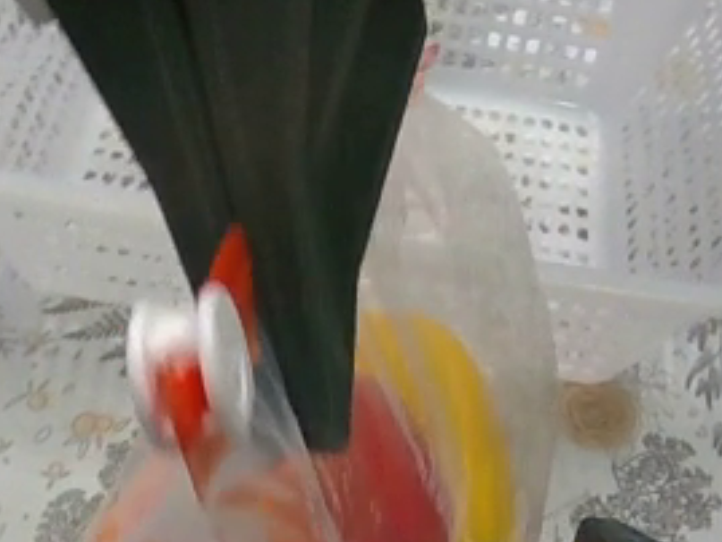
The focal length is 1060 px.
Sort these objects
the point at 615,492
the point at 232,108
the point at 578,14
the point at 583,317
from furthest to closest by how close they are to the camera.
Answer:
1. the point at 578,14
2. the point at 615,492
3. the point at 583,317
4. the point at 232,108

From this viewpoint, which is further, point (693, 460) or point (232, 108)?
point (693, 460)

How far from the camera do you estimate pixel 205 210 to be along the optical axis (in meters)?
0.136

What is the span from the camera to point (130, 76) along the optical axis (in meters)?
0.132

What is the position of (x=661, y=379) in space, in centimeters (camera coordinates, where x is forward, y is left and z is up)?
(49.3, -13.8, -5.1)

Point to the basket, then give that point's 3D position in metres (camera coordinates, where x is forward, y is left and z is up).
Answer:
(632, 95), at (0.591, -0.143, 0.091)

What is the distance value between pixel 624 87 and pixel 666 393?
18.7cm

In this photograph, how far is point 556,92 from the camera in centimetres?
61.0

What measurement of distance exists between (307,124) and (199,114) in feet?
0.049

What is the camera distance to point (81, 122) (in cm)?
54.8

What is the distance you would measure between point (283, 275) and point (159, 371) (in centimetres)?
3.9

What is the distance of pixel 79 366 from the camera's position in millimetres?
454

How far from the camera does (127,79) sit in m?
0.132

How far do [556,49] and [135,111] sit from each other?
496 mm

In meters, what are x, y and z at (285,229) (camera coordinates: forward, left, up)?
(0.136, 0.010, 0.005)

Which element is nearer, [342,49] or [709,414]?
[342,49]

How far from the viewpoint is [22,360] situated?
0.453 metres

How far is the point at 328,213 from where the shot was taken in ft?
0.503
